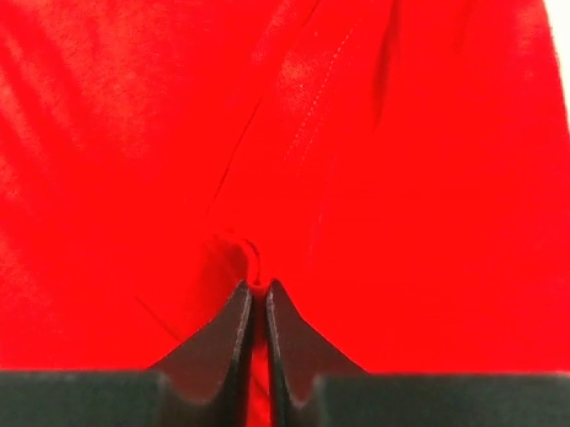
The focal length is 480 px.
How far must the fingertips go to be at the red cloth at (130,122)?
7.7 centimeters.

